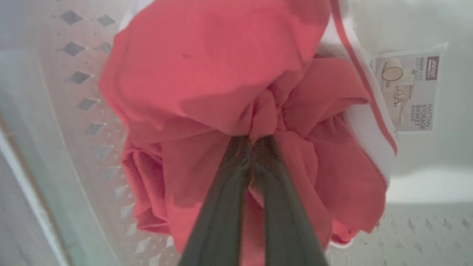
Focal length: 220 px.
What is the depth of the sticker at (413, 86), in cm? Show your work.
Actual size ≈ 6.1 cm
Edges: (408, 50), (421, 132)
Apparent size = √((421 − 408)² + (132 − 50)²) = 83 px
Distance = focal length × actual size ÷ apparent size = 220 × 6.1 ÷ 83 = 16.2 cm
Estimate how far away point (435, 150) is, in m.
0.158
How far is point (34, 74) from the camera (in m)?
0.090
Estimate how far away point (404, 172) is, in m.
0.168
